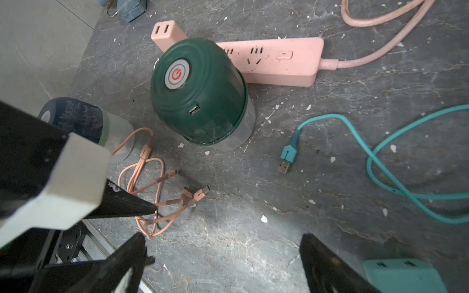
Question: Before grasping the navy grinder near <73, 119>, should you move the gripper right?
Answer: nope

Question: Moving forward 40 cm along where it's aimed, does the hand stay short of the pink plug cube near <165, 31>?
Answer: nope

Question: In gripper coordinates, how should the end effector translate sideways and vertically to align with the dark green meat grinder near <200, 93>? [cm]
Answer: Move 2.1 cm left and 6.6 cm up.

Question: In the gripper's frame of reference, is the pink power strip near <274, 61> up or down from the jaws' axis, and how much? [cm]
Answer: Move 8.5 cm up.

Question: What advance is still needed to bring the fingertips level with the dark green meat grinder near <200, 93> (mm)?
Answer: Looks like 64 mm.

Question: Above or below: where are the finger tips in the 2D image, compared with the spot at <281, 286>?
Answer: In the 2D image, the finger tips are above the spot at <281, 286>.

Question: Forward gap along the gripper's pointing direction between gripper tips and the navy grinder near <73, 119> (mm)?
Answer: Roughly 155 mm.

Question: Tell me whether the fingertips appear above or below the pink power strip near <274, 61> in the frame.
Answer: The fingertips appear below the pink power strip near <274, 61> in the frame.

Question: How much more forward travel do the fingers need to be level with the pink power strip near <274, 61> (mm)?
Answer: 155 mm or so.

